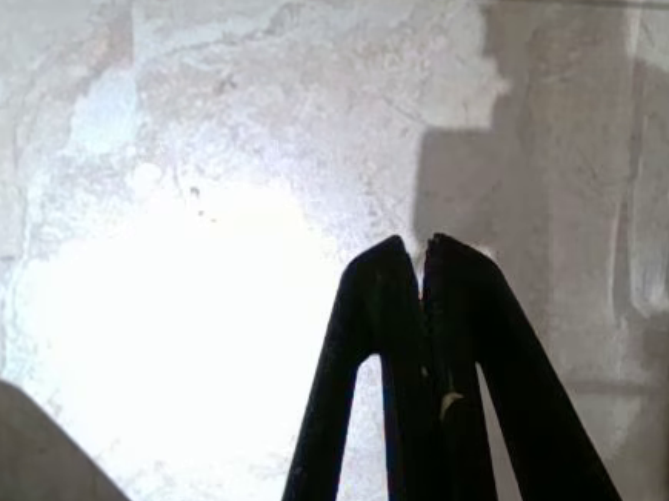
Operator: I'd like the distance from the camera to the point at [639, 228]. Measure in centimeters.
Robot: The distance between the lens and the point at [639, 228] is 50.9 centimetres.
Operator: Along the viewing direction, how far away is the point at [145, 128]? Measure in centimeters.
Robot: The estimated depth of the point at [145, 128] from the camera is 51.3 centimetres.
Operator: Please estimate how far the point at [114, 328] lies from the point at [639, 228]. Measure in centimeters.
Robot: The point at [639, 228] lies at a distance from the point at [114, 328] of about 27.6 centimetres.
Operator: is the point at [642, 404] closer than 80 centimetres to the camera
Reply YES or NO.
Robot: YES
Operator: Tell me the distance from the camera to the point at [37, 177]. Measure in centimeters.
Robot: The point at [37, 177] appears at a camera distance of 51.6 centimetres.
